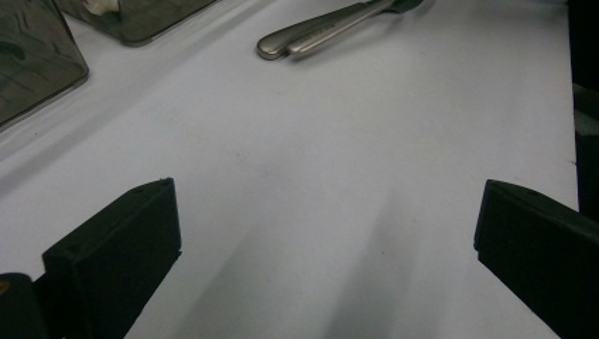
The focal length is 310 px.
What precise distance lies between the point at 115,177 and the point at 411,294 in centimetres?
13.4

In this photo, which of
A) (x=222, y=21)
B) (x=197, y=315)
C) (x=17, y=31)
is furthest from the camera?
(x=222, y=21)

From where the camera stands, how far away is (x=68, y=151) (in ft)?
0.451

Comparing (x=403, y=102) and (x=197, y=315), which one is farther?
(x=403, y=102)

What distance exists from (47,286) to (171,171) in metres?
0.089

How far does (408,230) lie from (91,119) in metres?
0.161

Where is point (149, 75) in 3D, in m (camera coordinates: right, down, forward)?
(-0.085, -0.053, 0.174)

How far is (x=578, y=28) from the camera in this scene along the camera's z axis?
0.300 meters

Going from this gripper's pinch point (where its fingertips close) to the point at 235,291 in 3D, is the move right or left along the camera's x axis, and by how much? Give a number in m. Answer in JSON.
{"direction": "left", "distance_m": 0.034}

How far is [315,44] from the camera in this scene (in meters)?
0.206

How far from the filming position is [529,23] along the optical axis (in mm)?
283

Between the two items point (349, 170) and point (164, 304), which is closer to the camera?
point (164, 304)

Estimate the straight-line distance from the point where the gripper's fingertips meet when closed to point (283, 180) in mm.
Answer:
36

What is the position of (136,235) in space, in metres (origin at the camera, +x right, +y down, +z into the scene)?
(-0.036, 0.015, 0.068)

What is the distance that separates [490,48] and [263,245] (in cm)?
24.4

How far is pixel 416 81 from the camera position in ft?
0.671

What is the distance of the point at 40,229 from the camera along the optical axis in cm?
11.6

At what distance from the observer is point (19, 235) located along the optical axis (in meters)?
0.114

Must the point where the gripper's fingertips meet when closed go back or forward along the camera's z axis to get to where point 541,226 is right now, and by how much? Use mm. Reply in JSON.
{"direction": "back", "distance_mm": 47}

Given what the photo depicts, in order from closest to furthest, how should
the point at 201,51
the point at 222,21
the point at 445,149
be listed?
the point at 445,149 → the point at 201,51 → the point at 222,21

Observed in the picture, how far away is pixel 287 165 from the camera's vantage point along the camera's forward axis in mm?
149

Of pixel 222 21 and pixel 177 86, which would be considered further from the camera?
pixel 222 21

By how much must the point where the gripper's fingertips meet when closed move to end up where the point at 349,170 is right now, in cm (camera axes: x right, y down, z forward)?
(1.5, -0.6, 4.0)

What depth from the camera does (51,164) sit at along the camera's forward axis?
13.3 centimetres

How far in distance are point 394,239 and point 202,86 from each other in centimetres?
13.0

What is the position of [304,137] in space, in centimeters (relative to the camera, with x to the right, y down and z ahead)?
(0.3, -1.6, 16.1)

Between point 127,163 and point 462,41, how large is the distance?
0.839 ft
